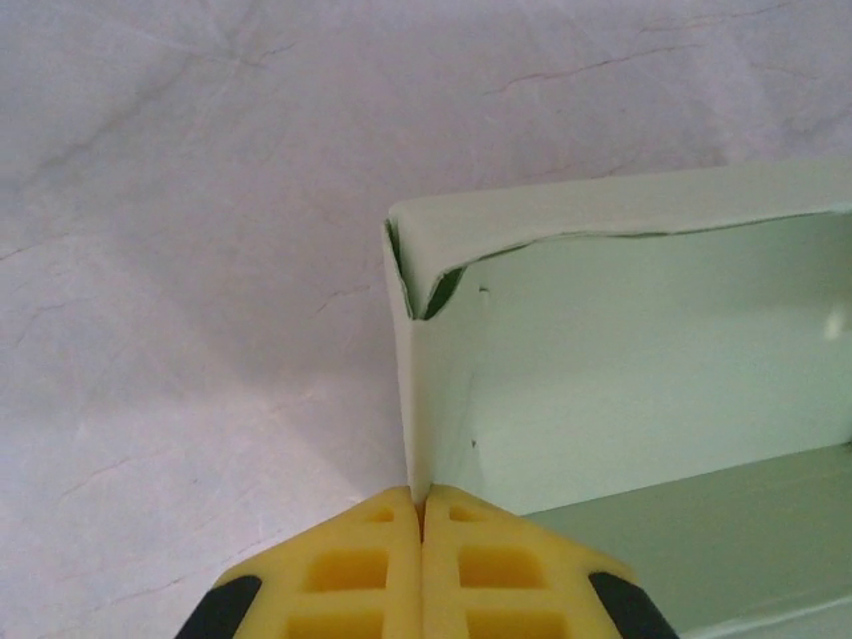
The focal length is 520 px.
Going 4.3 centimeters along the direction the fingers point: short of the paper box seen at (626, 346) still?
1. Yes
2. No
1
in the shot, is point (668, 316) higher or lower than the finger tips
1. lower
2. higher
2
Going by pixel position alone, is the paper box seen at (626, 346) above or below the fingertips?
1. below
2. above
2
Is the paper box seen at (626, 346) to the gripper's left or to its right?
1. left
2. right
2
